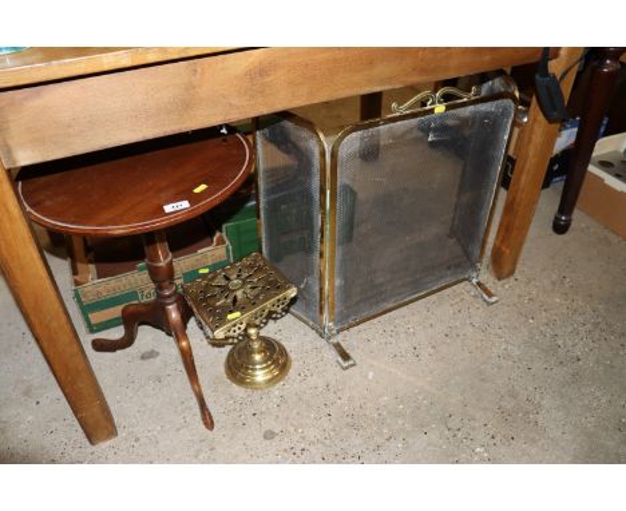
In this image, the cardboard box near (133, 274) is behind point (270, 52) by roughly forty-seven centimetres.
The camera sees point (138, 286) at a depth of two hundred eight centimetres.
The camera sees the brass fire screen near (380, 203) at a depth of one hundred ninety-five centimetres.
The vector from the brass trivet stand near (244, 317) to the brass fire screen near (380, 203) has a length of forty centimetres.
The brass trivet stand near (244, 317) sits one hundred eighty-seven centimetres from the camera.
Comparing how far the brass frame of fire screen near (332, 190) and the wooden table leg near (529, 177) are from the camera, the farther is the wooden table leg.
The camera sees point (15, 341) at a depth of two hundred twelve centimetres.
The 3D distance between the brass frame of fire screen near (332, 190) and the cardboard box near (133, 274) comes to fifty-six centimetres.
